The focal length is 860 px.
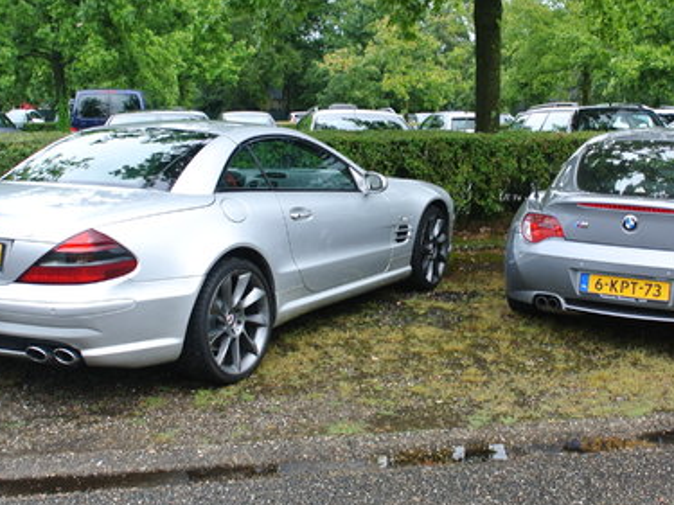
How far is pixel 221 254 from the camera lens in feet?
16.1

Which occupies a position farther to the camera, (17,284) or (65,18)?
(65,18)

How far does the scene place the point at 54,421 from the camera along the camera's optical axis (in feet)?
14.9

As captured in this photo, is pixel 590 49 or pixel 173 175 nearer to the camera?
pixel 173 175

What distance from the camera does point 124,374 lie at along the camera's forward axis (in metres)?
5.25

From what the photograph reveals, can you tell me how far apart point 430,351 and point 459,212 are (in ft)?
14.0

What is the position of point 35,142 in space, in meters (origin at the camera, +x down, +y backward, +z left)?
(-1.16, -9.45, 3.20)

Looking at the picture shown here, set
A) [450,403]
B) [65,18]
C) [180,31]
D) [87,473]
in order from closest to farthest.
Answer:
1. [87,473]
2. [450,403]
3. [65,18]
4. [180,31]

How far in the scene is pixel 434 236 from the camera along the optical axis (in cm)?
742

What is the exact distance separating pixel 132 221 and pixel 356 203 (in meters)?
2.14

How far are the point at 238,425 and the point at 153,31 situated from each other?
27.4 m

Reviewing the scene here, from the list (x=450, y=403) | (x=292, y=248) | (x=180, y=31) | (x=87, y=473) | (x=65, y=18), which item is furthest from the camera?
(x=180, y=31)

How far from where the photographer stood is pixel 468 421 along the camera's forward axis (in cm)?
440

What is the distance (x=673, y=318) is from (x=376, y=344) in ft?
6.41

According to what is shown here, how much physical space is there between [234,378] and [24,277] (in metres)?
1.28

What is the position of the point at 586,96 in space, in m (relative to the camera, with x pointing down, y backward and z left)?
(-5.66, -30.71, -9.04)

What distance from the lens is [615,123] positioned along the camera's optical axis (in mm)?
14980

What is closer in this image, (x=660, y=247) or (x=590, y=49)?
(x=660, y=247)

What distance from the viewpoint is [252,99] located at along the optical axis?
68900 mm

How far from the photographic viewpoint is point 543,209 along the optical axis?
5807 mm

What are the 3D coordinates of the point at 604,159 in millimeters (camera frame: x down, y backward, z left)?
(-679, -6126, -1943)

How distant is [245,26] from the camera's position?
5944 centimetres

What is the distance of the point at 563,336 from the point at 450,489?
2.58 meters
